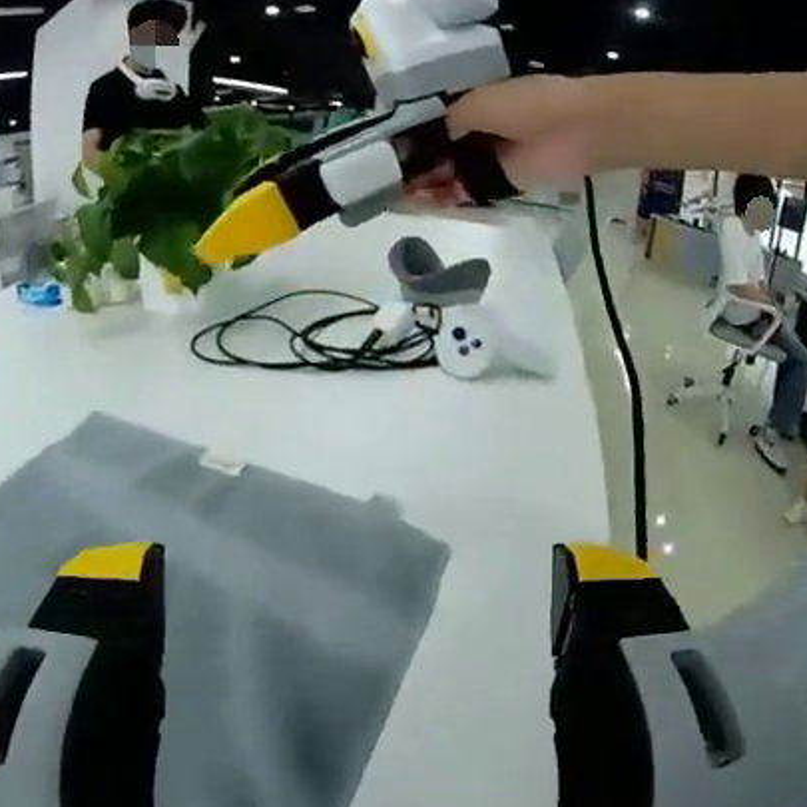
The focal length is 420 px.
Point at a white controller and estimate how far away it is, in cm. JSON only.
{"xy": [475, 345], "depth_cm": 44.2}
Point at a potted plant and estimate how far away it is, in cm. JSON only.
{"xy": [168, 186], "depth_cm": 43.4}
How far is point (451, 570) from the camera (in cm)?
22.9
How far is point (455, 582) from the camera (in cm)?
22.1
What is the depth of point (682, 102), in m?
0.134
